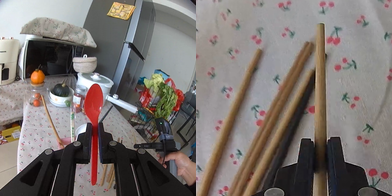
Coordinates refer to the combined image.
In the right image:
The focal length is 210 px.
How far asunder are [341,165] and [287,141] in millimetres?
92

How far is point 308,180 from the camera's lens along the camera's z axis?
0.091 meters

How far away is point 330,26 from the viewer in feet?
0.682

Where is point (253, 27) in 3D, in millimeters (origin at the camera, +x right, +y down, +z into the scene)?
(-42, -70, 237)

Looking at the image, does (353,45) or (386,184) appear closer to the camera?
(386,184)

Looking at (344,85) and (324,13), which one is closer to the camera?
(344,85)

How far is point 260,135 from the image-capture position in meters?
0.195

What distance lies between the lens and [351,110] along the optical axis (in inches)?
7.05

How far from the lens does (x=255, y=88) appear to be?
214 millimetres

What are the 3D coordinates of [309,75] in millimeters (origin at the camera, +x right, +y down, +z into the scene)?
(13, -18, 198)

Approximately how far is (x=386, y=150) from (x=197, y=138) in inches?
6.49

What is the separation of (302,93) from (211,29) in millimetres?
138

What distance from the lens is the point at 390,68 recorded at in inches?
6.99

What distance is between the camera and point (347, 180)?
0.294 ft

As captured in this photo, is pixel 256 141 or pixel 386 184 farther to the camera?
pixel 256 141

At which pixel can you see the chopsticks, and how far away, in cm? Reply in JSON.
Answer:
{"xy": [266, 127], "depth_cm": 19.5}

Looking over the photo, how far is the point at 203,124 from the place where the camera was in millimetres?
221

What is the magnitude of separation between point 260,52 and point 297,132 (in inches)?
3.23
